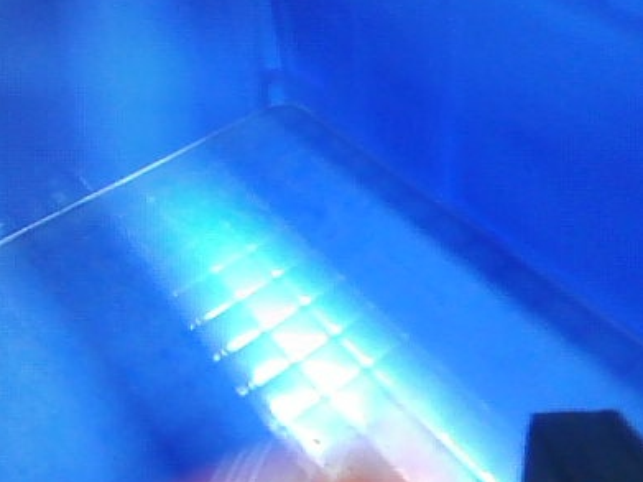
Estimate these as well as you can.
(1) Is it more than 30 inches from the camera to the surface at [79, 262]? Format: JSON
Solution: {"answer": false}
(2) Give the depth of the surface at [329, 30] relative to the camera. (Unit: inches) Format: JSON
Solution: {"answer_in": 15.3}
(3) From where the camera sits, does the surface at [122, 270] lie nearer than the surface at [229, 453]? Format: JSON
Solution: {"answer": false}
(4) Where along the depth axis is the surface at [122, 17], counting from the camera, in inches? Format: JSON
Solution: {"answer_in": 14.5}
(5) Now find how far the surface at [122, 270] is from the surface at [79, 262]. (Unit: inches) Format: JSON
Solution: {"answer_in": 0.9}
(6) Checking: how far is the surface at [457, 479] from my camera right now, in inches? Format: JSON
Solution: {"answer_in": 11.6}
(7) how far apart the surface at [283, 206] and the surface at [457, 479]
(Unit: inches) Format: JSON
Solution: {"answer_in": 6.2}
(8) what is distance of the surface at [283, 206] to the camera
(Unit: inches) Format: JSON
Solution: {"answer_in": 15.5}
